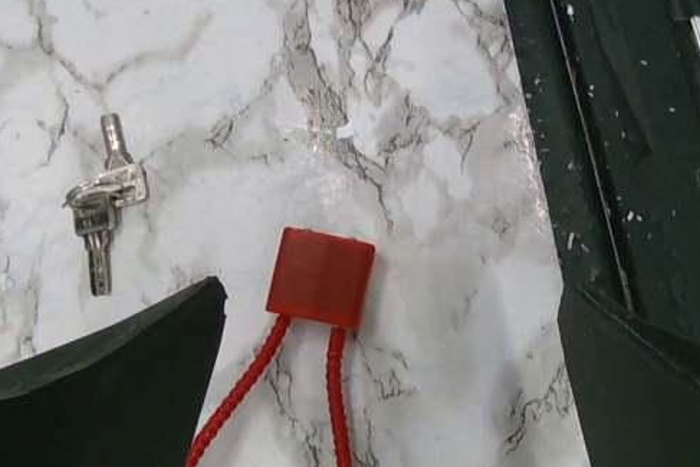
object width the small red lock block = 33 millimeters
